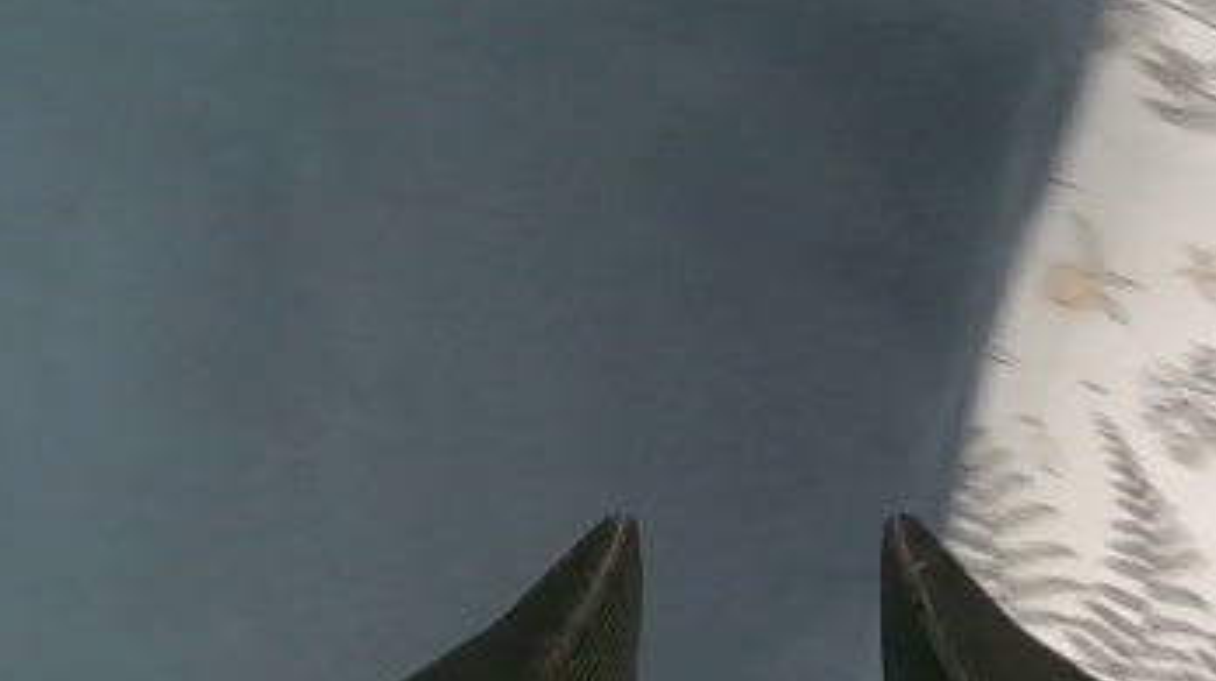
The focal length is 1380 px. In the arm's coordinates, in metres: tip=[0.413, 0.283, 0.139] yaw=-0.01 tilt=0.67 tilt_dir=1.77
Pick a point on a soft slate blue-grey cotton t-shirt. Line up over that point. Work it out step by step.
Soft slate blue-grey cotton t-shirt: at (253, 211)
Spot straight below the gripper: (853, 354)
Gap right in the image: about -0.109 m
Gap up in the image: about 0.024 m
Image right, in the arm's axes = (cos(yaw), sin(yaw)) = (cos(-0.01), sin(-0.01)) = (1.000, -0.010)
Image up, in the arm's axes = (-sin(yaw), cos(yaw)) = (0.010, 1.000)
Move = gap right * image right + gap up * image up = -0.109 * (1.000, -0.010) + 0.024 * (0.010, 1.000) = (-0.109, 0.025) m
Goal = tip + move = (0.413, 0.283) + (-0.109, 0.025) = (0.304, 0.308) m
Distance to move = sqrt((-0.109)^2 + 0.025^2) = 0.112 m
Lined up before moving (within 0.02 m)? 0.112 >= 0.02, so no
